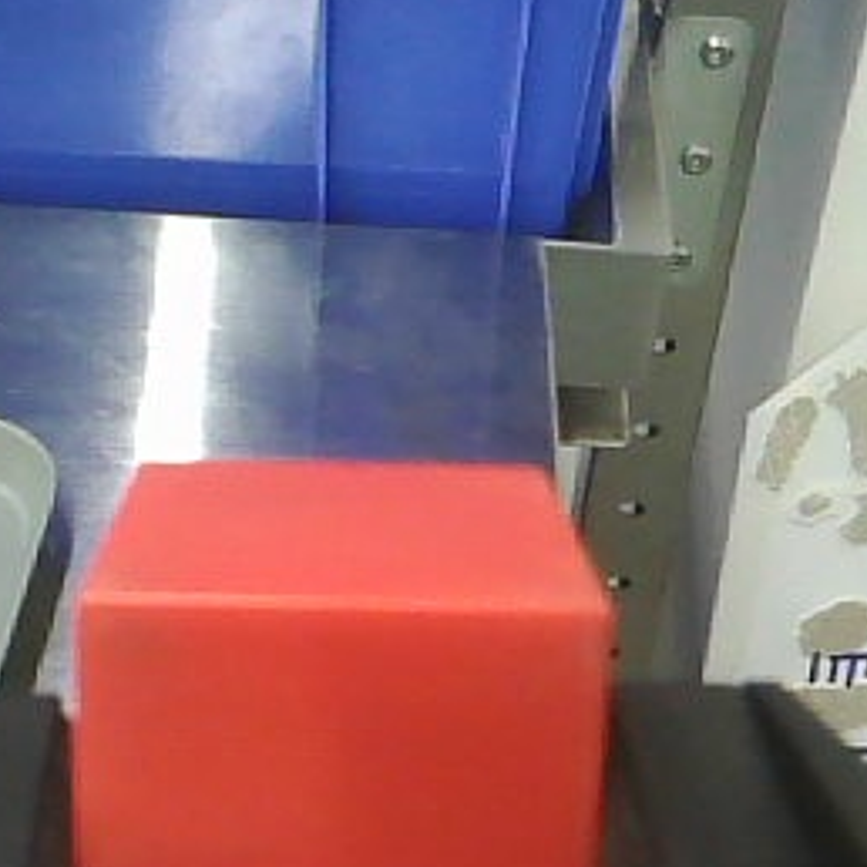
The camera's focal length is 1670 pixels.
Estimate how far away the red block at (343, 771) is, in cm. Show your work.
Real span ≈ 3.2 cm
Edge pixels: (74, 763), (598, 779)
Apparent span = √((598 - 74)² + (779 - 763)²) = 524 px
Depth = focal length × real span / apparent span = 1670 × 3.2 / 524 = 10.2 cm
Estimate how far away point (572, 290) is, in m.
0.588
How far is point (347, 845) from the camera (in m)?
0.105
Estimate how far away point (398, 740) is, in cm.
10.3
